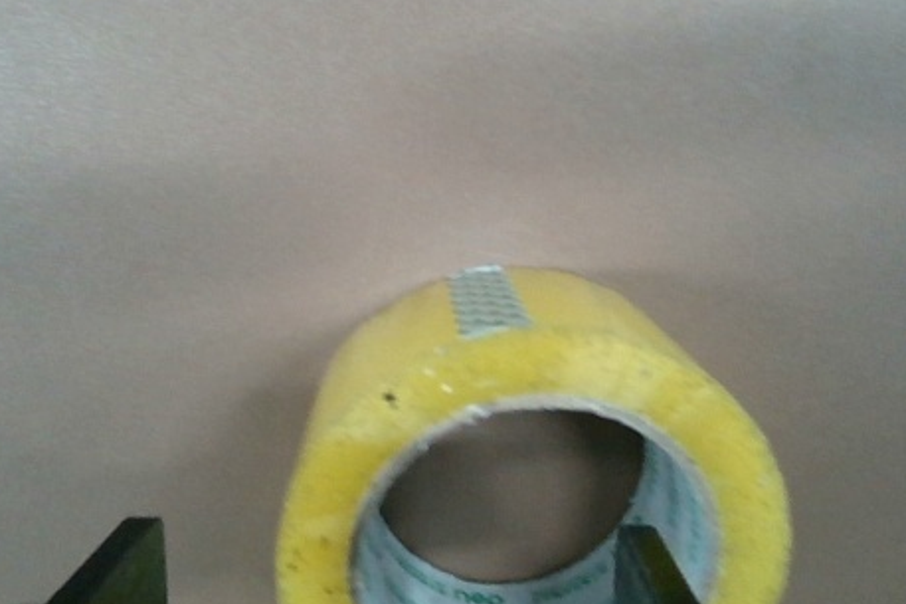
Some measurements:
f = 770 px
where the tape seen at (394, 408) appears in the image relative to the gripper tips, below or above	above
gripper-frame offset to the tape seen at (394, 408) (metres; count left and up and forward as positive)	(0.00, 0.04, -0.01)
